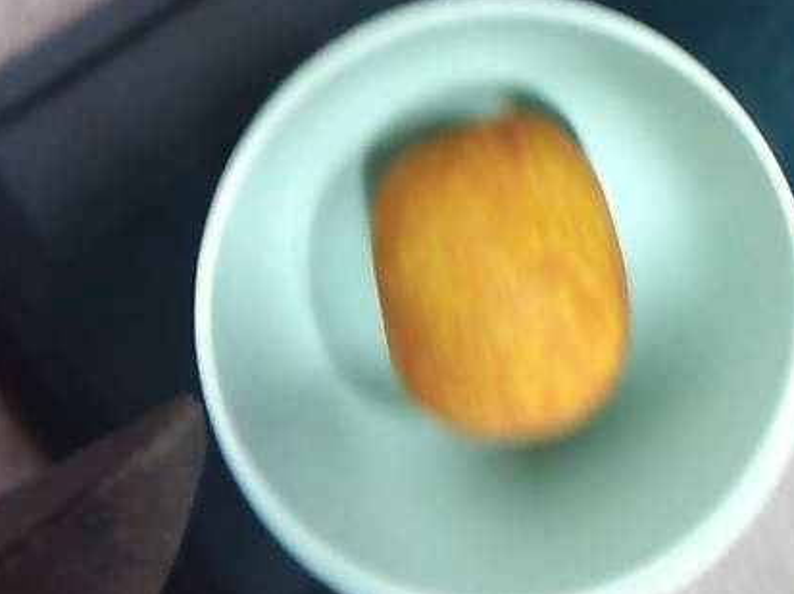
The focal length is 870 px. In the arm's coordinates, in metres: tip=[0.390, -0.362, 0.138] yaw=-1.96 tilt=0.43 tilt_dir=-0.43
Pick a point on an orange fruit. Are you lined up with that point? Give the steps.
Orange fruit: at (502, 277)
Going straight down, the gripper lands at: (527, 367)
Error right in the picture ≈ -0.006 m
Error up in the picture ≈ 0.019 m
Picture right, in the arm's axes = (cos(yaw), sin(yaw)) = (cos(-1.96), sin(-1.96)) = (-0.379, -0.925)
Picture up, in the arm's axes = (-sin(yaw), cos(yaw)) = (0.925, -0.379)
Move = error right × picture right + error up × picture up = -0.006 × (-0.379, -0.925) + 0.019 × (0.925, -0.379) = (0.020, -0.002) m
Target = tip + move = (0.390, -0.362) + (0.020, -0.002) = (0.410, -0.364) m
Distance to move = √(0.020² + (-0.002)²) = 0.02010 m
Lined up (within 0.02 m)? 0.02010 ≥ 0.02, so no
